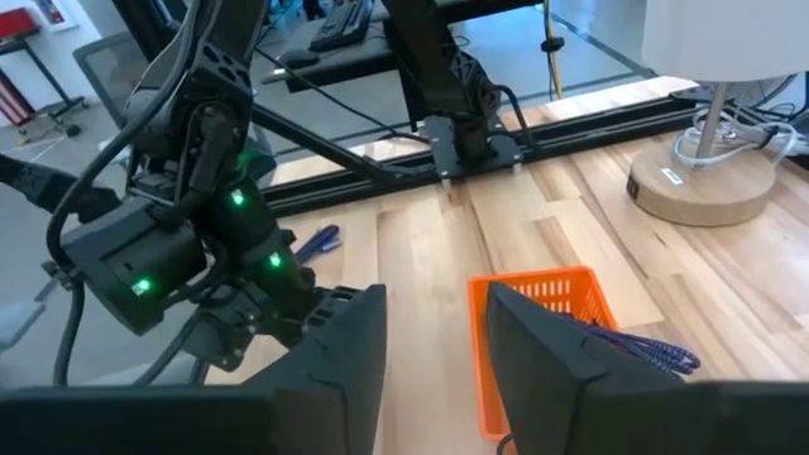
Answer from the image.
In the end effector's own frame, reaching the white lamp shade takes a move of 10 in to the right, 3 in up and 11 in forward.
To bring the tool in line with the orange basket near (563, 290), nudge it right.
